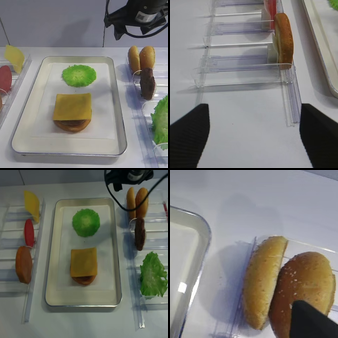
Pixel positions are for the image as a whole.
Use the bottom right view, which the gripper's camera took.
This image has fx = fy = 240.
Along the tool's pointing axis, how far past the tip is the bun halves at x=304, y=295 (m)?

Around 0.076 m forward.

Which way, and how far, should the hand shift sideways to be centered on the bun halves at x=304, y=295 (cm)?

From here, 6.7 cm right.

